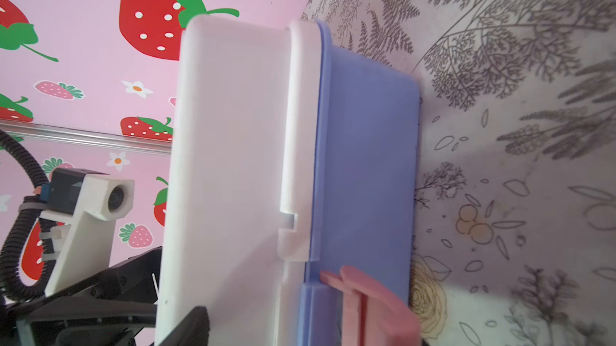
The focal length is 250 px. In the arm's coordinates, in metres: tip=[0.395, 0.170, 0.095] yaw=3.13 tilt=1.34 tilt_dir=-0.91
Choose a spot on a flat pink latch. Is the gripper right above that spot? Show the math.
Flat pink latch: pixel (375, 327)
Going straight down, the gripper lands at: (325, 319)
Offset right in the picture: about 0.034 m
Offset up in the picture: about 0.001 m
Picture right, in the arm's axes = (cos(yaw), sin(yaw)) = (cos(3.13), sin(3.13)) = (-1.000, 0.012)
Picture up, in the arm's axes = (-sin(yaw), cos(yaw)) = (-0.012, -1.000)
Move = offset right * picture right + offset up * picture up = 0.034 * (-1.000, 0.012) + 0.001 * (-0.012, -1.000) = (-0.034, -0.001) m
New position = tip + move = (0.395, 0.170) + (-0.034, -0.001) = (0.361, 0.169) m
Length of the move = sqrt((-0.034)^2 + (-0.001)^2) = 0.034 m
Lined up (within 0.02 m)? 0.034 >= 0.02, so no
